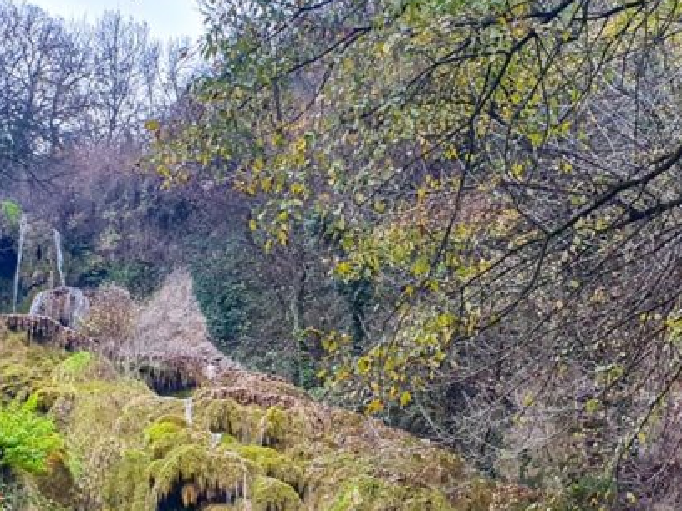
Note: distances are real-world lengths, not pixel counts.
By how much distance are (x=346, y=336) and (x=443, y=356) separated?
581 mm

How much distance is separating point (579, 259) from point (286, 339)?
37.9 feet

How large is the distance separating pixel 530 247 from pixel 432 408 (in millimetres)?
5048

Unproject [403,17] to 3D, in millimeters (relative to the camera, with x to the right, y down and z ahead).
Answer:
(301, -1158, 4221)

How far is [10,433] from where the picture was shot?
9.29 meters

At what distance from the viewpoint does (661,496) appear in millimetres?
8688

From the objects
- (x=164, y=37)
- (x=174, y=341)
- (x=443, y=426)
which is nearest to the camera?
(x=443, y=426)

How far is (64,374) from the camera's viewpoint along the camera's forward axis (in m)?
12.2

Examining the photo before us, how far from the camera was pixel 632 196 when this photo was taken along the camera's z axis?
18.1 feet

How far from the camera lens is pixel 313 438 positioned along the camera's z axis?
11.1 metres

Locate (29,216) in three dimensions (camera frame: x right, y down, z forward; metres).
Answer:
(-7.65, -0.94, 20.27)

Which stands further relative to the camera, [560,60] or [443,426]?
[443,426]

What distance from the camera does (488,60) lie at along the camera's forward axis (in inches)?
189

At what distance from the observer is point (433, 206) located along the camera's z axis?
5.65 metres

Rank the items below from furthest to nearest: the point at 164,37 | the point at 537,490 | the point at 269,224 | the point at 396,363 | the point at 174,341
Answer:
the point at 164,37 > the point at 174,341 > the point at 537,490 > the point at 269,224 > the point at 396,363

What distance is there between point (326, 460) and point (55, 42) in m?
18.0

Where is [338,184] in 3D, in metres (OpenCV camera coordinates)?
(-0.02, -0.38, 4.59)

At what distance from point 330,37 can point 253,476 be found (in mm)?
6195

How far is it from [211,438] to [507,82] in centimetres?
693

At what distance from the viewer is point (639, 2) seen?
15.9 ft

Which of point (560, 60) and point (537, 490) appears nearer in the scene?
point (560, 60)

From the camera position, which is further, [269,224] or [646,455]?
[646,455]

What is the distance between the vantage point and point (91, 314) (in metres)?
15.3
